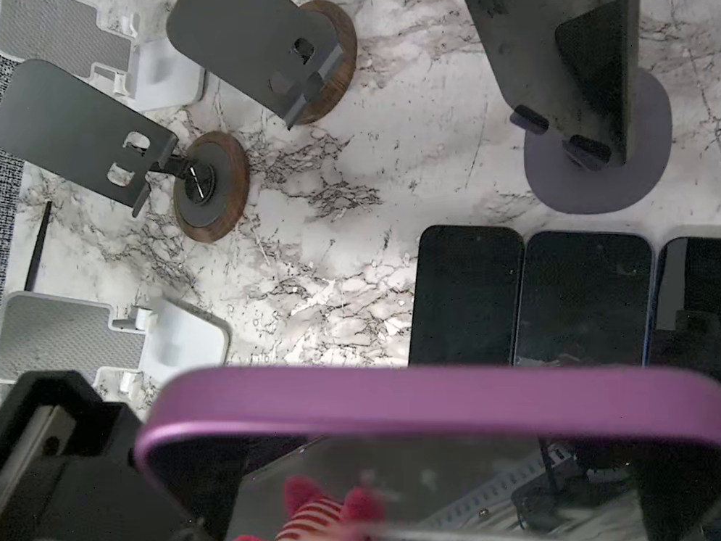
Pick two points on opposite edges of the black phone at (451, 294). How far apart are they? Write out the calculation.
Actual size ≈ 6.8 cm
Edges: (415, 291), (517, 301)
Size in the image = √((517 − 415)² + (301 − 291)²) = 102 px
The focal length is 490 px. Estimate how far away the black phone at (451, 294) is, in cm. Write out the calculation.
Distance = focal length × actual size / size in the image = 490 × 6.8 / 102 = 32.7 cm
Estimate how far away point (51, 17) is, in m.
0.414
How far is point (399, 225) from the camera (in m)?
0.345
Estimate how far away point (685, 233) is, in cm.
26.0
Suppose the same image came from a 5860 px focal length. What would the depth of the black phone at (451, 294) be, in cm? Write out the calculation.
Distance = focal length × actual size / size in the image = 5860 × 6.8 / 102 = 390.7 cm
